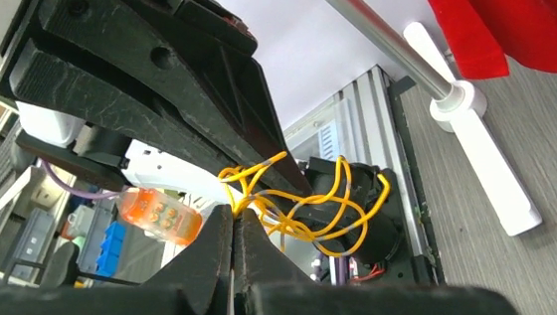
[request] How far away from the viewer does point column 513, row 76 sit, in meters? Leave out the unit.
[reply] 0.512
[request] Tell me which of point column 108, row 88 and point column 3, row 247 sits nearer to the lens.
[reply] point column 108, row 88
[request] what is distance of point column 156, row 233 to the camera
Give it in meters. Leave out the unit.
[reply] 0.805
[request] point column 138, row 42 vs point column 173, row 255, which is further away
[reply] point column 173, row 255
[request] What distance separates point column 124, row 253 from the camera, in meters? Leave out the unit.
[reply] 3.223
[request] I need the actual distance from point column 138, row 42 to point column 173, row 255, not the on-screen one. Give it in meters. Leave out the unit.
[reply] 0.822
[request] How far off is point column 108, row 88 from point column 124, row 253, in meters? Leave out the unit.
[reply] 3.355
